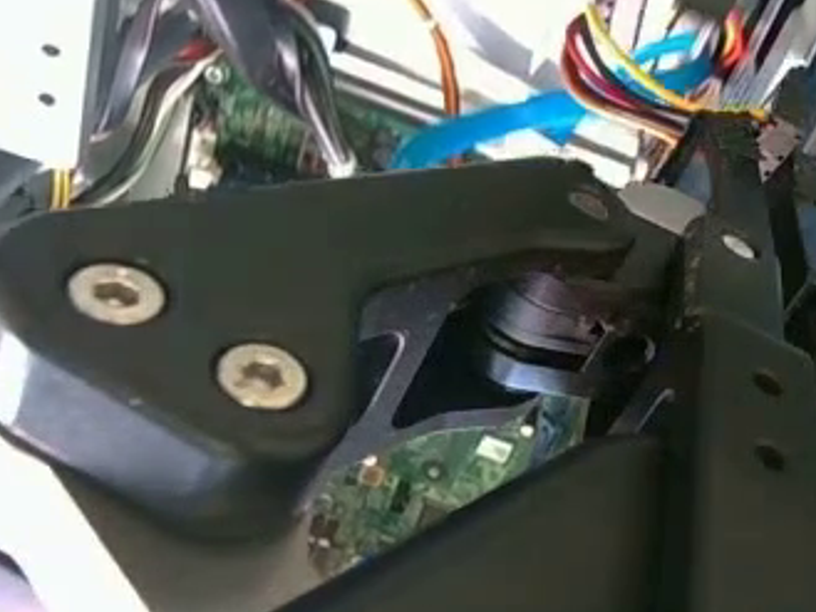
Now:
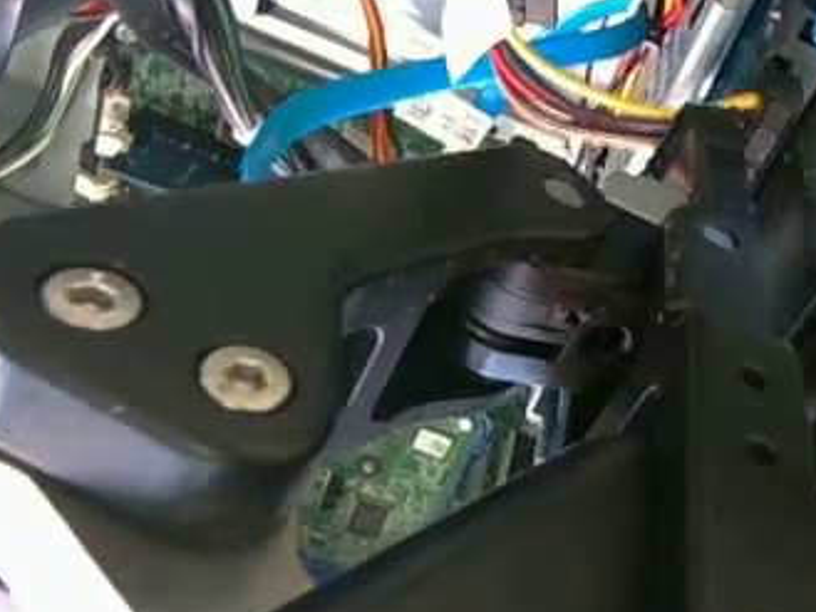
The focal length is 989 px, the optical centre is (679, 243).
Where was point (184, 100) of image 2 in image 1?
[266, 134]
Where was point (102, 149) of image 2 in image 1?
[195, 182]
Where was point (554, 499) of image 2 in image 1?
on the gripper
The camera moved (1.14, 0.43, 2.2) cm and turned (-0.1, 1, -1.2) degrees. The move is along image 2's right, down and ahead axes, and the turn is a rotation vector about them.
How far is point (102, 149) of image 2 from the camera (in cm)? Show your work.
In image 1: (195, 182)
Lens distortion: small
Without the rotation = (195, 182) rotated by (0.1, -1, 1.2) degrees = (175, 169)
Shift in x = 175 - 102 = 73 px
Pixels from centre = 175 - 679 = -504 px
Depth = (focal length · move right - pixels from centre · move ahead) / shift = (989 · 1.14 - (-504) · 2.2) / 73 = (1127.46 - (-1108.8)) / 73 = 2236.26 / 73 = 30.6 cm
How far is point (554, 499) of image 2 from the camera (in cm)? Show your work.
In image 1: it moves with the camera, so can't triangulate
Estimated depth ≈ 7.6 cm
